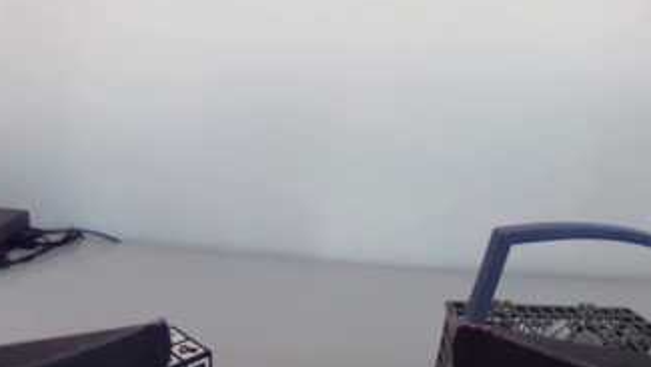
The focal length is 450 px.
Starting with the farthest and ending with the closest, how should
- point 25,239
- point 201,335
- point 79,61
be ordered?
point 79,61 > point 25,239 > point 201,335

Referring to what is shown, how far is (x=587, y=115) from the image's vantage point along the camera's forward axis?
772 millimetres

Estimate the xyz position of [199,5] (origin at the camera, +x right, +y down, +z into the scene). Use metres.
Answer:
(-0.215, -0.312, 0.724)

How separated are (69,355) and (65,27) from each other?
2.820 ft

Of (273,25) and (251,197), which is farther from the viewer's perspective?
(251,197)

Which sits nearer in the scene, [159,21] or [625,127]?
[159,21]

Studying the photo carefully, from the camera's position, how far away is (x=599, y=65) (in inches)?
29.73

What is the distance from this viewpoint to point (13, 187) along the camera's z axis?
766mm

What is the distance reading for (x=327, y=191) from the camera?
2.581ft

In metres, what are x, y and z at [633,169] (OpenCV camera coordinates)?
(0.644, -0.043, 0.793)

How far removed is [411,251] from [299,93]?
1.129 ft

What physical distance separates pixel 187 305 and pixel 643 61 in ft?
3.171

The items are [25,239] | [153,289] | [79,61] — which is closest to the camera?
[153,289]

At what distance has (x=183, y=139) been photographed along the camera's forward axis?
30.11 inches

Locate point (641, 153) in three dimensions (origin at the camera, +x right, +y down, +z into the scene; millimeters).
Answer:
(664, -77, 788)

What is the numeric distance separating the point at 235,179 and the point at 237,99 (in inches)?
5.47

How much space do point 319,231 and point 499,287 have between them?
337mm

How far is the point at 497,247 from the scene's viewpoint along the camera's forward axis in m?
0.291

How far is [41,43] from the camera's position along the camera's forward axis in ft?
2.370

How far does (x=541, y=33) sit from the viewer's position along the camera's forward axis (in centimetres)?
74.4

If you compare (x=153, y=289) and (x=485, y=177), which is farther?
(x=485, y=177)

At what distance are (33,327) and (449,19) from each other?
0.787 m

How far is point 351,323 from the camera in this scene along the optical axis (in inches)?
22.54
